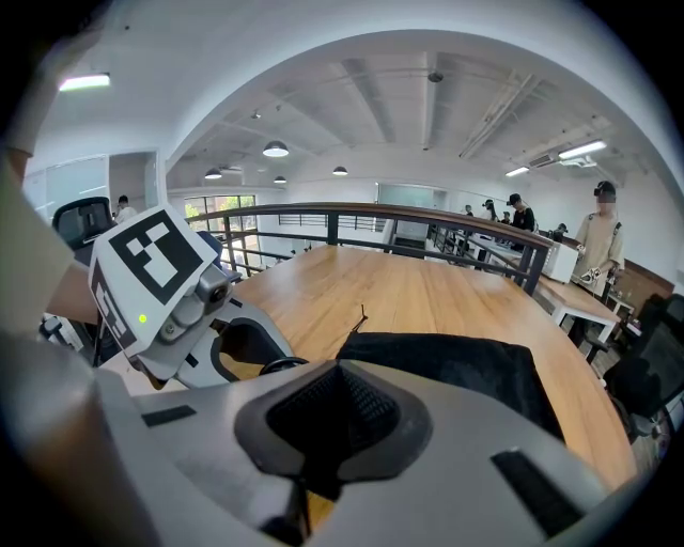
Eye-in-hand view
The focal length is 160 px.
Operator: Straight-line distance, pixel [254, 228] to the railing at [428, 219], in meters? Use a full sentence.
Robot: The real-world distance between pixel [254, 228] and the railing at [428, 219] is approximately 7.195 m.
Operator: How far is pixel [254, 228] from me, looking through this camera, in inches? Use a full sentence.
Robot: From the viewpoint of this photo, pixel [254, 228] is 247.4 in away.
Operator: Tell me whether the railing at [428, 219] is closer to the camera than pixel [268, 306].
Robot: no
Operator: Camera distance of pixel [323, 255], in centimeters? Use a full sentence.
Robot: The camera is separated from pixel [323, 255] by 69.7 cm.
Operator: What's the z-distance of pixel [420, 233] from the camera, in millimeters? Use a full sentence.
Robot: The z-distance from the camera to pixel [420, 233] is 6211 mm.
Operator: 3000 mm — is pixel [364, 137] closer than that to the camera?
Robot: no
